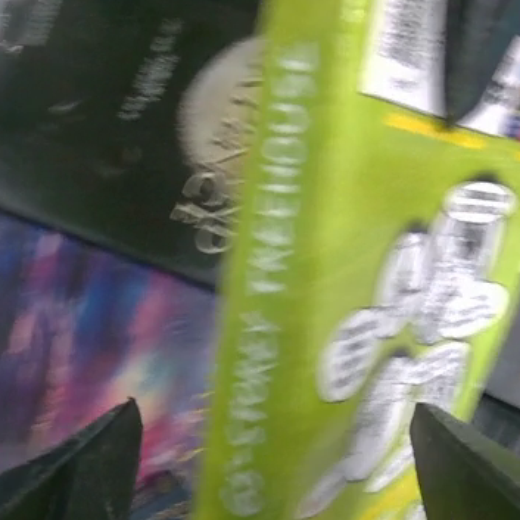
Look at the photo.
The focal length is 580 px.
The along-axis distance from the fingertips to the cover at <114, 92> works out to 14.2 centimeters.
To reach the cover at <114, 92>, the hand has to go left.
